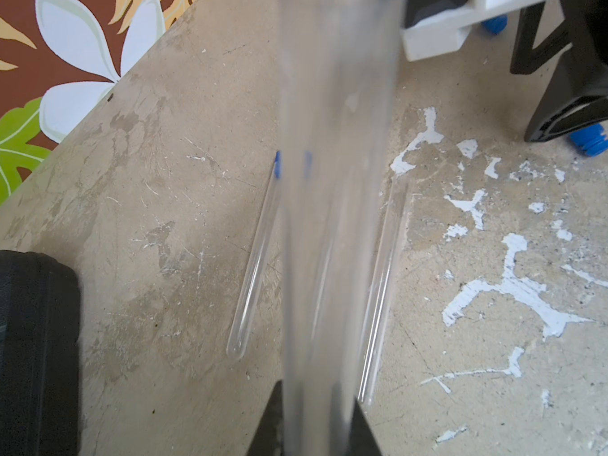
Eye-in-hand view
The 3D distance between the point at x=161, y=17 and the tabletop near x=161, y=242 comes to 0.330 metres.
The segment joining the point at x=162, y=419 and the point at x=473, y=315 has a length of 0.230 metres.
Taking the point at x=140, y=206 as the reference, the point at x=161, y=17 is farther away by 0.115 metres.
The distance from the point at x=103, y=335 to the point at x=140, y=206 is 0.119 metres.
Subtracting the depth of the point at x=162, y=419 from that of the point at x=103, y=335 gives 0.046 metres.
